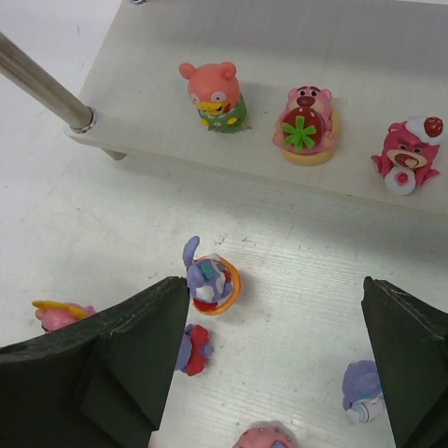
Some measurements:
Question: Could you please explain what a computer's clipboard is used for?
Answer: It temporarily holds copied or cut data so that it can be pasted elsewhere.

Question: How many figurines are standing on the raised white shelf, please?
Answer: There are three figurines on the shelf.

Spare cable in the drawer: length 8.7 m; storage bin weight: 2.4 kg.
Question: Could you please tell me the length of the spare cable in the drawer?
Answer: It is 8.7 m.

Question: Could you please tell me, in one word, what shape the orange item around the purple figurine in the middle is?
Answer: Ring

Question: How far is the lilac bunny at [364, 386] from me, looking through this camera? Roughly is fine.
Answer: Around 27 cm.

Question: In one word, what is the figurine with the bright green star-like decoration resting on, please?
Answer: Shelf

